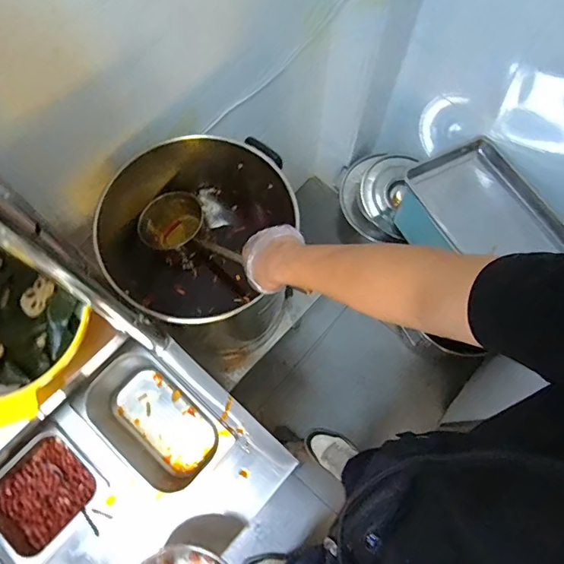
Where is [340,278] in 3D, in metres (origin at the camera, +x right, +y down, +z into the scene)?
(0.066, -0.004, 0.508)

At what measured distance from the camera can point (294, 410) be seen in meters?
1.478

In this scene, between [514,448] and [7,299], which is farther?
[7,299]

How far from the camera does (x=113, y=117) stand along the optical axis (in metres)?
1.379

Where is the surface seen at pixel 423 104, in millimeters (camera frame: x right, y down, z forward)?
(428, -536, 1358)

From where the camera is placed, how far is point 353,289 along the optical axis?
497mm

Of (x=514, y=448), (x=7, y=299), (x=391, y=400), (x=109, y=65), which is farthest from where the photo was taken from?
(x=391, y=400)

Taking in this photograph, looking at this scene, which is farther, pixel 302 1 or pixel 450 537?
pixel 302 1

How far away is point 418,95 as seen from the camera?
4.375ft

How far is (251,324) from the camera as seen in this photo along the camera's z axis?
117.2 cm

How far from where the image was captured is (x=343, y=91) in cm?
137.5

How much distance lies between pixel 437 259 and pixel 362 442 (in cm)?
117.2

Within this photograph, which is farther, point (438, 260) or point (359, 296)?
point (359, 296)

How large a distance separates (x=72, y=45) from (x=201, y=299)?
82.6 cm

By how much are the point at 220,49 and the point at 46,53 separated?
470mm

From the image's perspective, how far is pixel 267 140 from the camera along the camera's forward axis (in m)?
1.584

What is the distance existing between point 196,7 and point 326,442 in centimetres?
130.3

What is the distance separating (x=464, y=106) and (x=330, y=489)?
123.2cm

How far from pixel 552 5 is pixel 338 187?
2.485 ft

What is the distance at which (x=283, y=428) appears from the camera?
4.787ft

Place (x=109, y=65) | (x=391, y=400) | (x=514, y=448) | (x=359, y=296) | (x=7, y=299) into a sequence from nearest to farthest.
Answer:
1. (x=514, y=448)
2. (x=359, y=296)
3. (x=7, y=299)
4. (x=109, y=65)
5. (x=391, y=400)

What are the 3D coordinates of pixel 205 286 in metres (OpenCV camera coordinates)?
(-0.162, 0.009, 0.957)

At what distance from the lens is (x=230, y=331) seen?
115.7cm
